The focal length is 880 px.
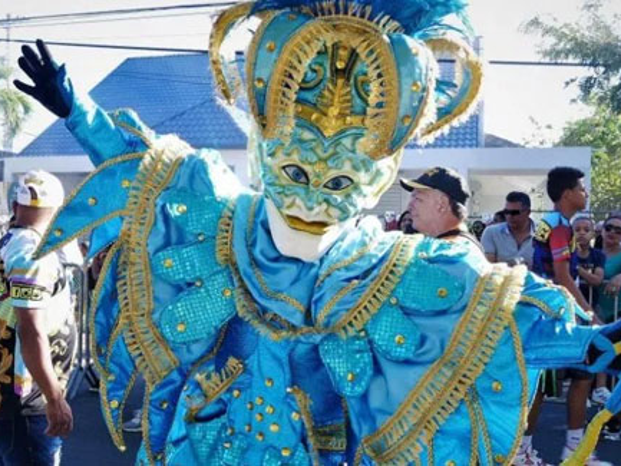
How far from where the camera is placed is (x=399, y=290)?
7.46 ft

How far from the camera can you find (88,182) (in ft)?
8.01

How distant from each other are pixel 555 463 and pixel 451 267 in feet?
12.2

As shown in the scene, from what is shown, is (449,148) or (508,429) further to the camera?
(449,148)

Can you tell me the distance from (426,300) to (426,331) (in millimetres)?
80

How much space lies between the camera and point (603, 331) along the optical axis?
2091 mm

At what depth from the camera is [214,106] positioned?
20.6 m

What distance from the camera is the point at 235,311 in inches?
92.6

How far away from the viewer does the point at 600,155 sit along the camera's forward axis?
24.3 meters

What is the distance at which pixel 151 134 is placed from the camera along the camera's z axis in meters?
2.51

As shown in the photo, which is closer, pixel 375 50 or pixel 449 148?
pixel 375 50

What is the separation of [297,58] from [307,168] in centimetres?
27

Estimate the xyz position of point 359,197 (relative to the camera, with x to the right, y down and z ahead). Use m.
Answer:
(0.12, -0.09, 2.23)

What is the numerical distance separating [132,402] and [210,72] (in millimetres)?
4892

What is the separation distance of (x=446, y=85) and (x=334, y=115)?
0.40m

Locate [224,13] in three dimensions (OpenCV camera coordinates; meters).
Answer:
(-0.23, -0.58, 2.32)

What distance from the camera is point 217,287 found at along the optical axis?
2.34m

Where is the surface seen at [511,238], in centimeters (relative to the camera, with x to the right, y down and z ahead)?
(137, 4, 606)

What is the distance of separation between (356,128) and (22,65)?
2.94 feet

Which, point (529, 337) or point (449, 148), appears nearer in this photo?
point (529, 337)

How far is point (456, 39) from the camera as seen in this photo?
7.47ft
